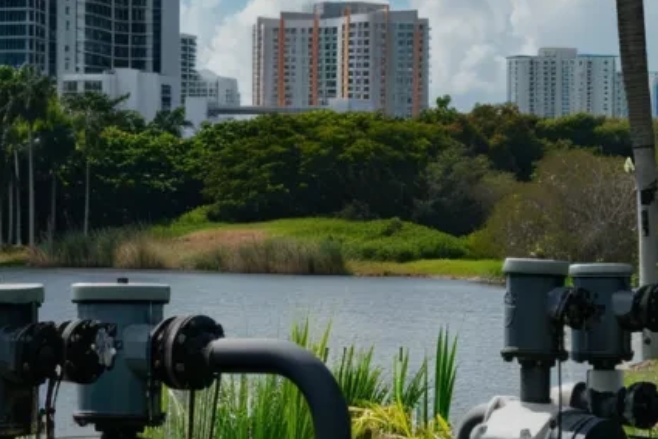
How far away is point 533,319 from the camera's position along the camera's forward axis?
22.6ft

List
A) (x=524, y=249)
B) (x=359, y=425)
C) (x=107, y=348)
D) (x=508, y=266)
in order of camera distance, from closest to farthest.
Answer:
1. (x=107, y=348)
2. (x=508, y=266)
3. (x=359, y=425)
4. (x=524, y=249)

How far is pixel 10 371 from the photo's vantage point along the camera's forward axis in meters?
4.26

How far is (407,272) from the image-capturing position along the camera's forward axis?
3155 inches

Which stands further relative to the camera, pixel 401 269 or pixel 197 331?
pixel 401 269

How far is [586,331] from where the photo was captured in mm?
7143

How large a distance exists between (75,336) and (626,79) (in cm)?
1699

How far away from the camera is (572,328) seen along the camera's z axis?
7.12 meters

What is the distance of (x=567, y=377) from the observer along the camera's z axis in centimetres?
2444

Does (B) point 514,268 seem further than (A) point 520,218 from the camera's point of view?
No

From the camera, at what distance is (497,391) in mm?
25312

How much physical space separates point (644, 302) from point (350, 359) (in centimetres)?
1091

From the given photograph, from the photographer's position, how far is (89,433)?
20646 millimetres

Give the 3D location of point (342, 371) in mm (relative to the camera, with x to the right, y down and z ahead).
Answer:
(149, 1640, 17670)

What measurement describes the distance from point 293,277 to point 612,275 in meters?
71.8

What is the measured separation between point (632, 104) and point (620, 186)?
47042 mm

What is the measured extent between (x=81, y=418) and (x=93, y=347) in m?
0.45

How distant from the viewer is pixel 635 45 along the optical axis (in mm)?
20598

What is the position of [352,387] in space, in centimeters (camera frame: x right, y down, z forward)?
(25, 184, 1801)

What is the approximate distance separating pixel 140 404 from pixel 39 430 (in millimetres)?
297

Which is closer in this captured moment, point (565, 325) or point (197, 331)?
point (197, 331)

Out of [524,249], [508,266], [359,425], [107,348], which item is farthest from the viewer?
[524,249]

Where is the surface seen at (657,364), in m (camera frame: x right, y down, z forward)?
(3.99, 1.77, 20.31)
